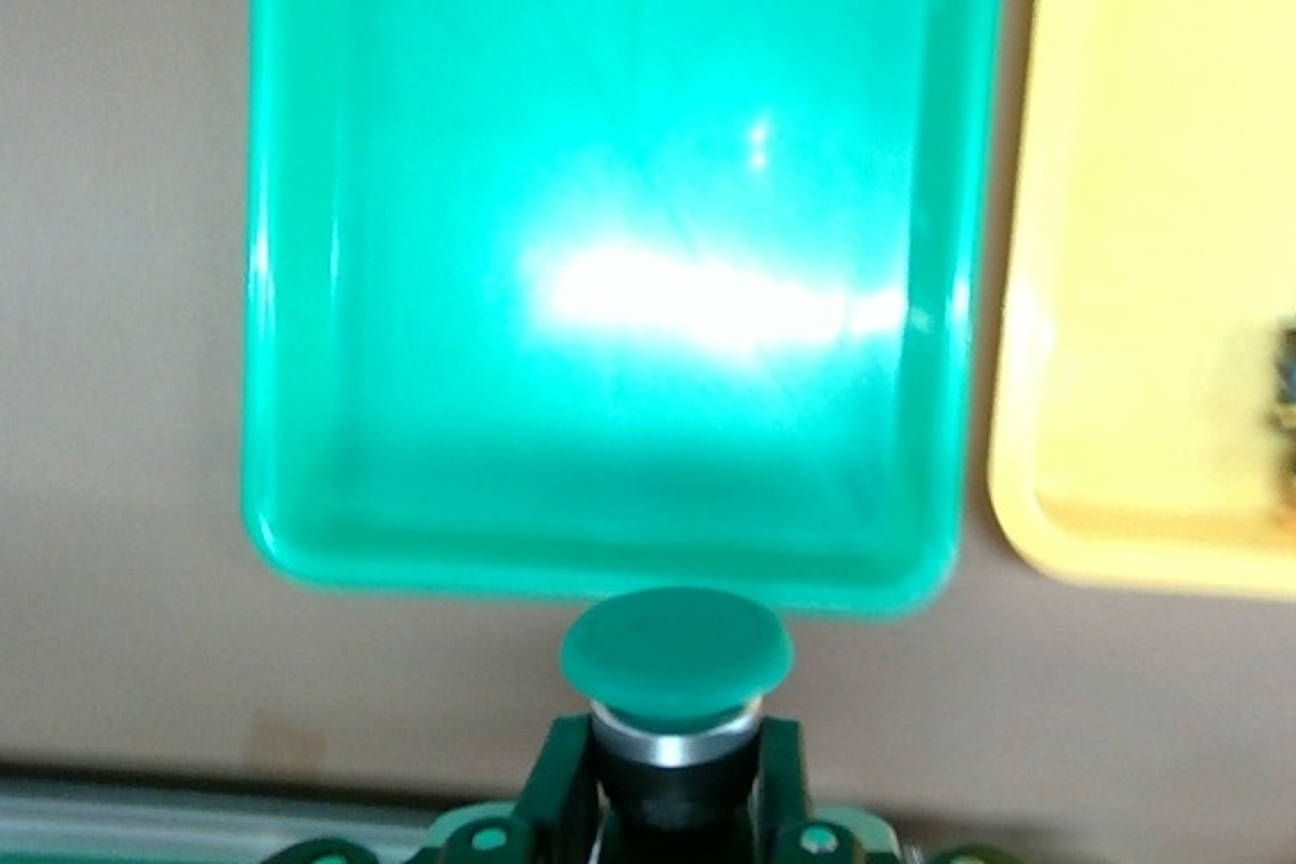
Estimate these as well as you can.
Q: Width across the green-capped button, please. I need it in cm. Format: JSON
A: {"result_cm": 3.9}
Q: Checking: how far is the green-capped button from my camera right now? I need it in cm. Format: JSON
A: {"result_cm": 14.9}
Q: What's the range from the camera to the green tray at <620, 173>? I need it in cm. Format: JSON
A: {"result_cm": 32.3}
